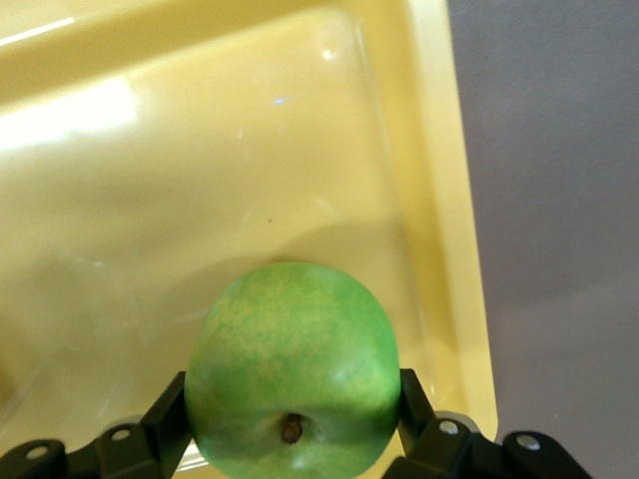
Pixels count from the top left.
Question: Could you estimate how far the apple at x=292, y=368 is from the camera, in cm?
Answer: 11.6 cm.

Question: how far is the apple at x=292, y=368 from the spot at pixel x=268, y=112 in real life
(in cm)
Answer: 9.9 cm or so.

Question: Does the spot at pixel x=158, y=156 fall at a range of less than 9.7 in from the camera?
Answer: yes

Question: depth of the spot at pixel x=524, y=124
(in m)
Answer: Looks like 0.167 m.

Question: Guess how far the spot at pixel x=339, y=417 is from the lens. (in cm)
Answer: It's roughly 12.0 cm from the lens.

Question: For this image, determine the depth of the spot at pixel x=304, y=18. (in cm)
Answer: Looks like 14.2 cm.

